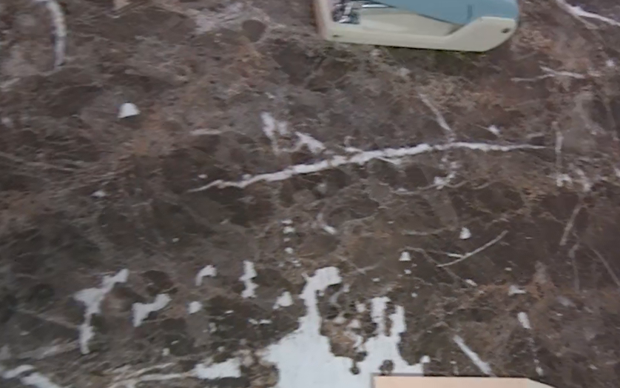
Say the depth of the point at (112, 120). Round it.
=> 30 centimeters
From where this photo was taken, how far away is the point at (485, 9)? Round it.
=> 37 centimeters
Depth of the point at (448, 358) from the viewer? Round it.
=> 31 centimeters
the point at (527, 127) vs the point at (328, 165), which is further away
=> The point at (527, 127)
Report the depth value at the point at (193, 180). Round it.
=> 30 centimeters
